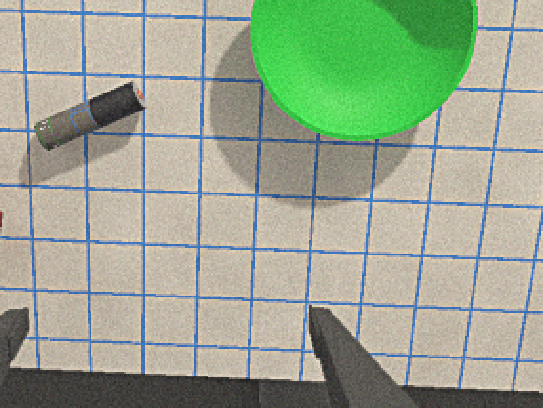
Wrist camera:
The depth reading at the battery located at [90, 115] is 385 mm.
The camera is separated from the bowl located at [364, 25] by 391 mm.
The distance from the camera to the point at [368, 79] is 400 mm.
